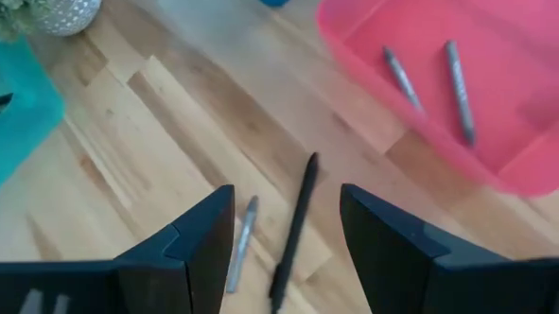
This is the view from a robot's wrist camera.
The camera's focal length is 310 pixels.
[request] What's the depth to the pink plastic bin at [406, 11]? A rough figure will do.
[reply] 27 centimeters.
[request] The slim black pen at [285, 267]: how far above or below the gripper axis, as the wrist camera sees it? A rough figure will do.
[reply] Down: 14 centimeters.
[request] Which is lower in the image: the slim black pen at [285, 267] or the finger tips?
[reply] The slim black pen at [285, 267].
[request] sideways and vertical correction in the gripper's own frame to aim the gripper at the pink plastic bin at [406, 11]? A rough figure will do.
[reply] Right: 12 centimeters and up: 7 centimeters.
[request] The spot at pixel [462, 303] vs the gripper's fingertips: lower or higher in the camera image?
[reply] Lower.
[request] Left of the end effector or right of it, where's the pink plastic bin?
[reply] Right.
